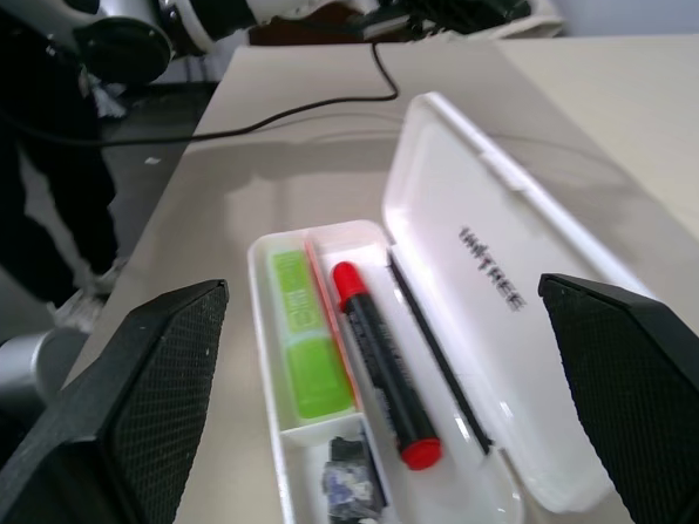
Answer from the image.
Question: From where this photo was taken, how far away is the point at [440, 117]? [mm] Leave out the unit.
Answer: 239

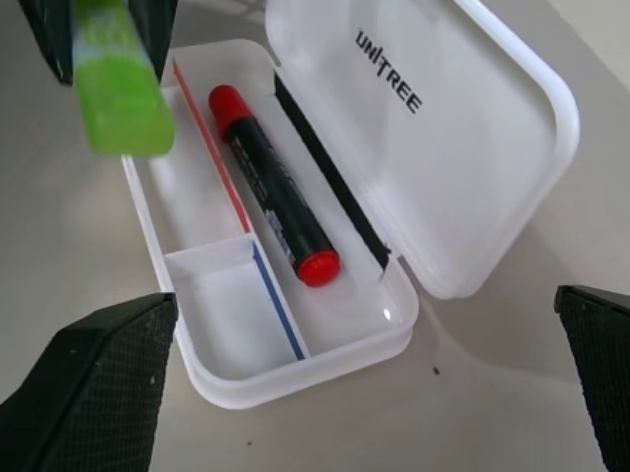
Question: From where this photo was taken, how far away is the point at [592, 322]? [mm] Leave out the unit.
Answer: 89

